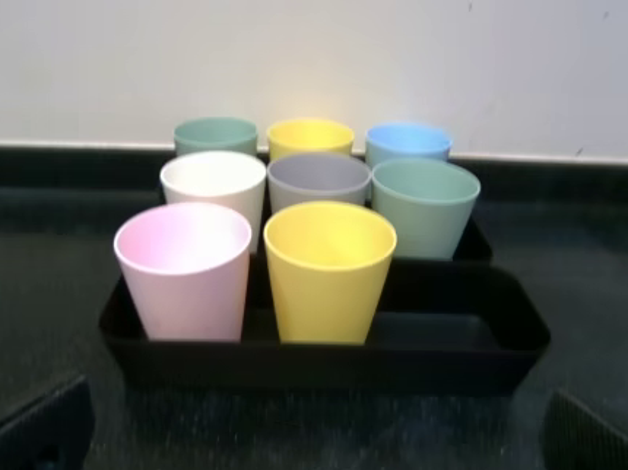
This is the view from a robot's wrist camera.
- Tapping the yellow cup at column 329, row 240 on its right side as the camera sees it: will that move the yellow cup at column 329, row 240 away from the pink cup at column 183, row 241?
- No
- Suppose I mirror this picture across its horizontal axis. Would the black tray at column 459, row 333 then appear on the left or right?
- Right
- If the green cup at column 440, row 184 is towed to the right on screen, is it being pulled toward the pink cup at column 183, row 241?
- No
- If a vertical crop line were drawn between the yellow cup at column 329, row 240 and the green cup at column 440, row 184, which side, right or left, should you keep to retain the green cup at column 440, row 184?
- Right
